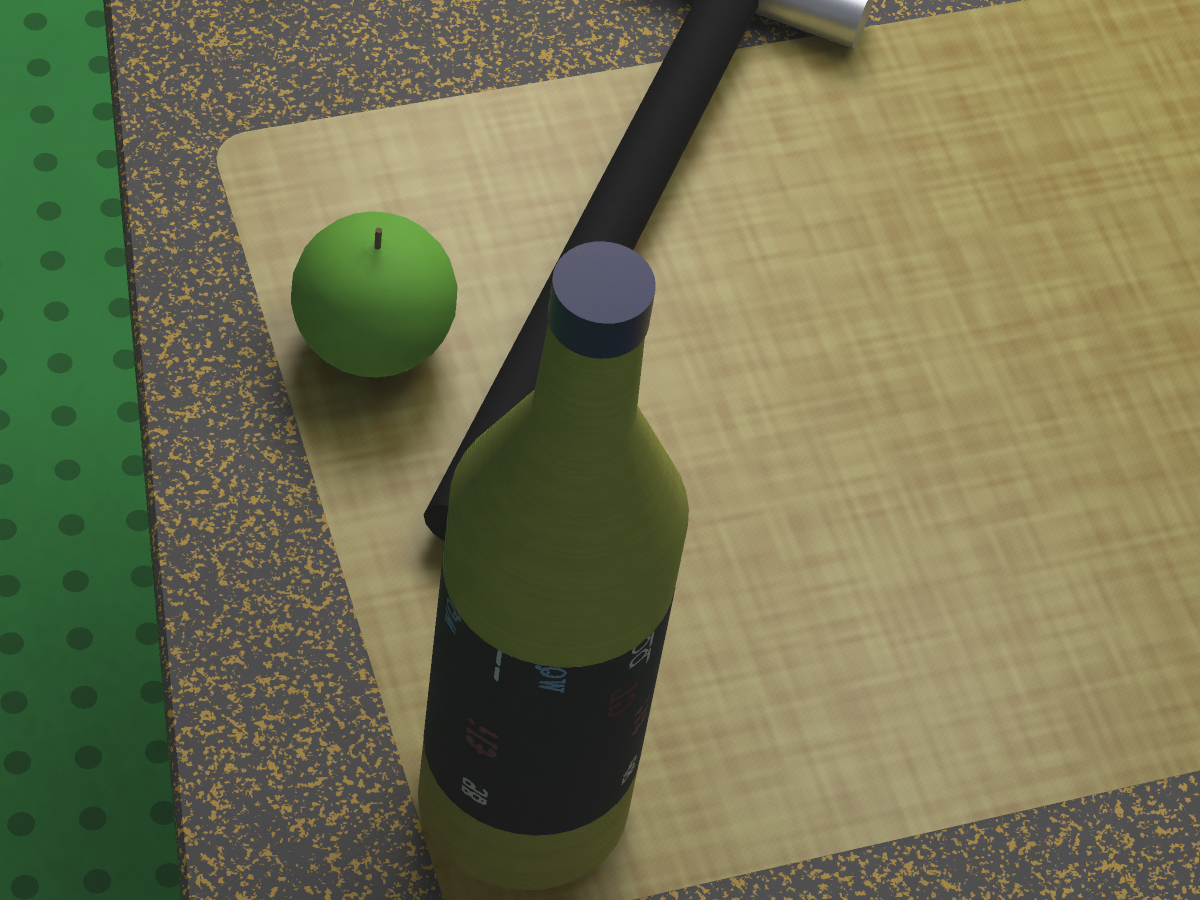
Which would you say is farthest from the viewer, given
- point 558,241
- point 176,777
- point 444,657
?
point 558,241

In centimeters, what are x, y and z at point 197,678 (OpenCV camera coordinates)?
(-14.6, 8.3, 129.0)

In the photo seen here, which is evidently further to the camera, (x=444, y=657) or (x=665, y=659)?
(x=665, y=659)

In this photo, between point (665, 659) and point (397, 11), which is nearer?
point (665, 659)

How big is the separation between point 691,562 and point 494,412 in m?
0.09

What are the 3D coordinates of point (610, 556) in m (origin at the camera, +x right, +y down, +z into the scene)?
(0.003, 0.033, 1.095)

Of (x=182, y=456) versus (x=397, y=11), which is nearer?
(x=182, y=456)

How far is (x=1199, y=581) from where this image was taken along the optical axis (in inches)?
53.40

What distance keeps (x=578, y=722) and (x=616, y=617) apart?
0.06 meters

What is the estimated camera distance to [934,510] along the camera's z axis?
136.4cm

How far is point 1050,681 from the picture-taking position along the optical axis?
52.13 inches

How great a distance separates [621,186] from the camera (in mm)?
1408

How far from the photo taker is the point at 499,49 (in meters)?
1.48

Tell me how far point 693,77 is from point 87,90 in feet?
2.87

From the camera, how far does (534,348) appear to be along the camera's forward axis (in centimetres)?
135.8

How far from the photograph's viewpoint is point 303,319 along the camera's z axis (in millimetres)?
1345

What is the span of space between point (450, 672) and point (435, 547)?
16.8 centimetres

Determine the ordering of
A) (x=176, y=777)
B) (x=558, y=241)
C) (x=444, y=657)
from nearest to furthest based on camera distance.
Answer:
(x=444, y=657) → (x=176, y=777) → (x=558, y=241)

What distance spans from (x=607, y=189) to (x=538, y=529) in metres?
0.34

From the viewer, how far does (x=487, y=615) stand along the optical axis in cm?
112.2

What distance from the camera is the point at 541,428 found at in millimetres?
1074

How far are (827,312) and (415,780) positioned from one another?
272mm

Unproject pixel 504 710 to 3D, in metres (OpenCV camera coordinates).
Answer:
(-0.031, 0.085, 1.159)
